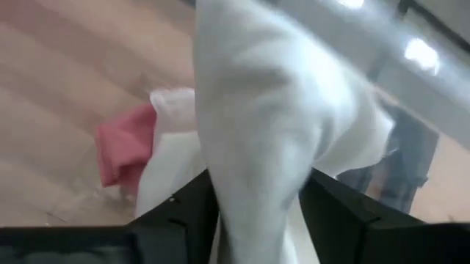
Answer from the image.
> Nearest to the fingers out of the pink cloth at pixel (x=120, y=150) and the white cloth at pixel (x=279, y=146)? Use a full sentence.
The jaws are nearer to one of the pink cloth at pixel (x=120, y=150) and the white cloth at pixel (x=279, y=146), namely the white cloth.
